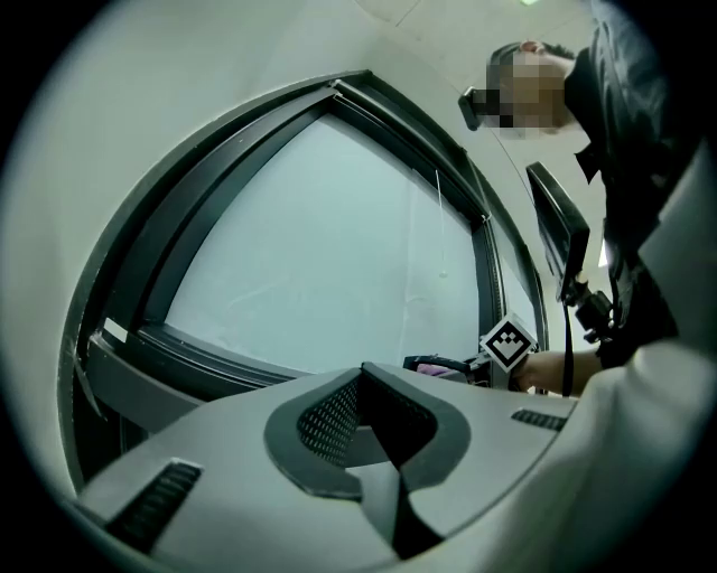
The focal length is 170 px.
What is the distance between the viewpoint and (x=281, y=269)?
0.854 ft

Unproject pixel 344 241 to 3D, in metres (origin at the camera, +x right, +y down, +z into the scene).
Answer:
(-0.031, -0.091, 0.337)

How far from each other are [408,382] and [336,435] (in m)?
0.049

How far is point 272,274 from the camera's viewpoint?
0.251m

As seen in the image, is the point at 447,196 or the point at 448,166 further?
the point at 447,196

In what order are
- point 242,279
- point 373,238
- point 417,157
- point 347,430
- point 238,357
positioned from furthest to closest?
point 417,157
point 373,238
point 242,279
point 238,357
point 347,430

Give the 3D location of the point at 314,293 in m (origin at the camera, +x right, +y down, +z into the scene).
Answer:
(-0.077, 0.014, 0.280)

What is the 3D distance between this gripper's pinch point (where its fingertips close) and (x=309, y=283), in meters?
0.201

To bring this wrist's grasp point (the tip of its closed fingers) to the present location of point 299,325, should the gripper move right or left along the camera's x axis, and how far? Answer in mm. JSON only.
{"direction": "left", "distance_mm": 103}

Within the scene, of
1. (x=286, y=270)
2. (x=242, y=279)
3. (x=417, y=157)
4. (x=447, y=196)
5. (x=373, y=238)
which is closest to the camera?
(x=242, y=279)

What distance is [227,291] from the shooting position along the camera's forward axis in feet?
0.689

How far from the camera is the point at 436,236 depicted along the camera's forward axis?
53.3cm

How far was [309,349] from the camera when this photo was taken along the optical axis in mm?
254

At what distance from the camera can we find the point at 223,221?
0.730ft

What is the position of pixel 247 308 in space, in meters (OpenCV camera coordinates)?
(-0.165, 0.033, 0.220)

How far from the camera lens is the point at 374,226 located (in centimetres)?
39.1

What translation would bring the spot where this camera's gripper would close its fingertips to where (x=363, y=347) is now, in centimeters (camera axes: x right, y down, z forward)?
(-0.1, 6.2, 19.4)

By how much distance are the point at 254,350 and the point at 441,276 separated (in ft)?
1.664

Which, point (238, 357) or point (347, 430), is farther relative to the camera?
point (238, 357)

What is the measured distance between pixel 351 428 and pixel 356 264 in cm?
28.4

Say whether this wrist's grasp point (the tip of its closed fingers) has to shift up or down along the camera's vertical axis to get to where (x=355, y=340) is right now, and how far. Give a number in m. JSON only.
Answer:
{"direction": "down", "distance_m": 0.047}

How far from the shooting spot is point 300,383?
0.266 ft

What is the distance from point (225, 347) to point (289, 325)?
99mm

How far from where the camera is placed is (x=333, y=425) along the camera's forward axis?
71 millimetres

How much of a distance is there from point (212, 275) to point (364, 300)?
26.2cm

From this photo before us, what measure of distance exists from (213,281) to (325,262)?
185mm

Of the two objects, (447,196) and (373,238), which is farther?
(447,196)
